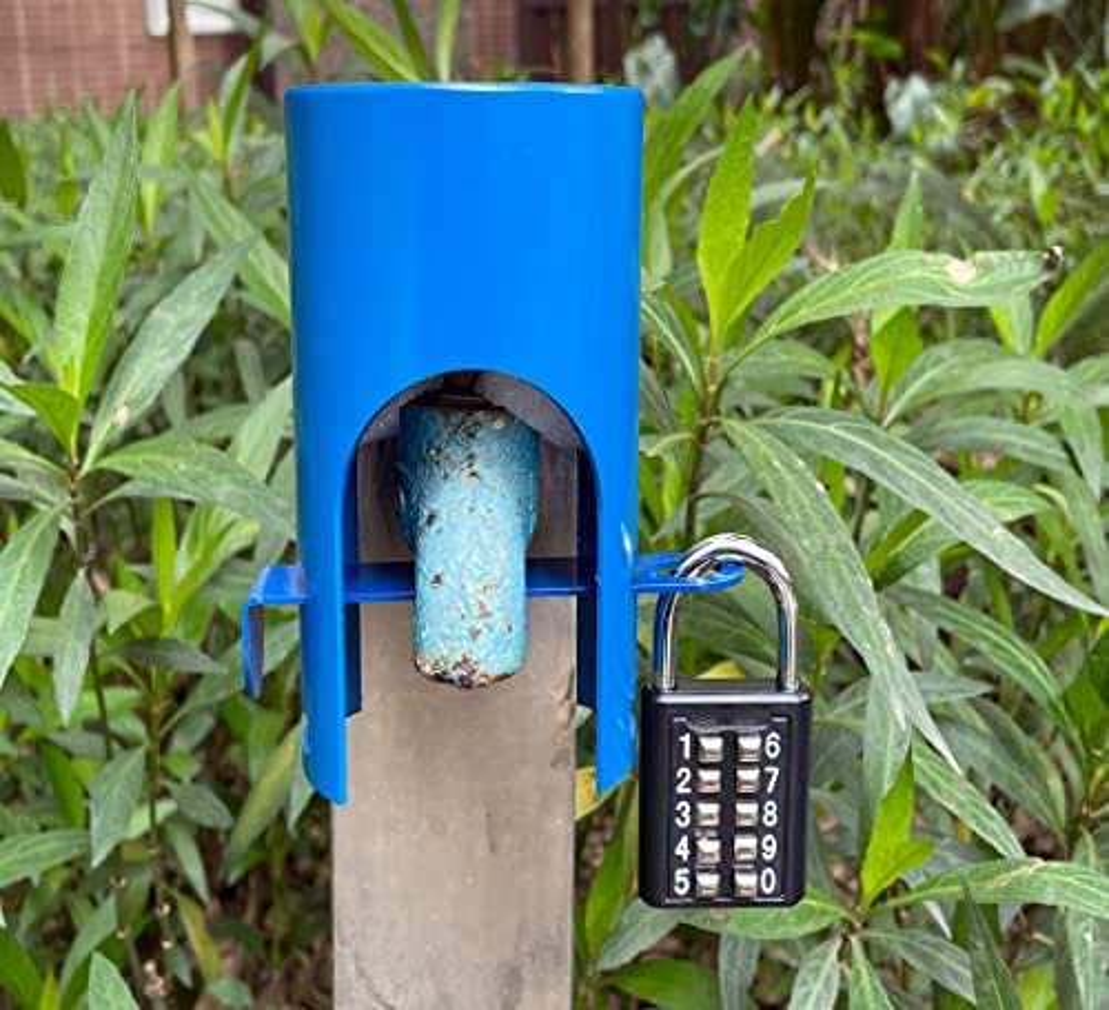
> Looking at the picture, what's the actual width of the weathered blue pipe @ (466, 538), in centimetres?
3
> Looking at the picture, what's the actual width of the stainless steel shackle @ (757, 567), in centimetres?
3
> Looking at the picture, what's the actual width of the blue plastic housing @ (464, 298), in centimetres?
8
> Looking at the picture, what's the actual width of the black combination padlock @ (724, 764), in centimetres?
4
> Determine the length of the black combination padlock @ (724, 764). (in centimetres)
9
